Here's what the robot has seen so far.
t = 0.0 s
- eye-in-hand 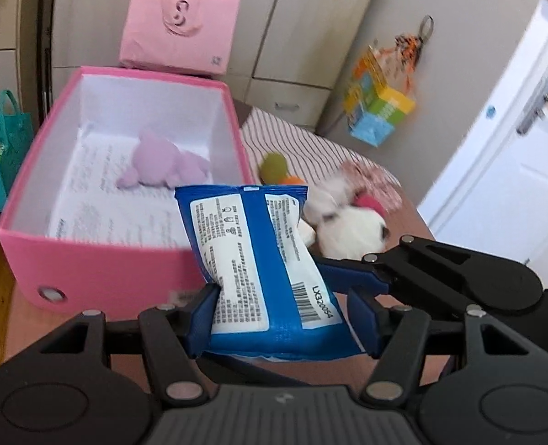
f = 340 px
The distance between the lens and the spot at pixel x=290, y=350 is 5 inches.
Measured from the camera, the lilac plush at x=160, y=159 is 16 inches away.
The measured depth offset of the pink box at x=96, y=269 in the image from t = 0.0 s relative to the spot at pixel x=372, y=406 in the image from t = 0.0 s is 6 inches.
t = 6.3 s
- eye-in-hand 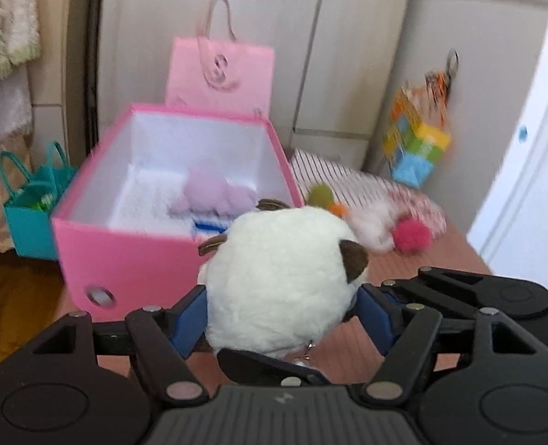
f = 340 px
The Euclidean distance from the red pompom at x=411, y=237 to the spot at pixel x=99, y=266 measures 15 inches.
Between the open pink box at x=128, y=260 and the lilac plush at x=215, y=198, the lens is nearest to the open pink box.
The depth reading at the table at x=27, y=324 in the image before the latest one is 9 inches.
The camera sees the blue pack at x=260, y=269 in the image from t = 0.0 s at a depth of 6 inches.
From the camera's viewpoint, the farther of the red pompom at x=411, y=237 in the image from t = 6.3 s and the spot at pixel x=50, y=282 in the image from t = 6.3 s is the spot at pixel x=50, y=282 in the image from t = 6.3 s.
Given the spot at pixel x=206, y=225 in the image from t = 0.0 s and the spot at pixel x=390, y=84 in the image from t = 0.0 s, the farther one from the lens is the spot at pixel x=390, y=84 in the image from t = 0.0 s.
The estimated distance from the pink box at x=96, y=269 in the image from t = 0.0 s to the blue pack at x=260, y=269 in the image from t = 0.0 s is 5 inches.
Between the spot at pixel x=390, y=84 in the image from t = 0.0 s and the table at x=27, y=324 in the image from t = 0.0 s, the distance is 36 inches.
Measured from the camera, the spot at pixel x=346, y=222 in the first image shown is 15 inches away.
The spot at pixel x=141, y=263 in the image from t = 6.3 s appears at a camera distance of 9 inches.
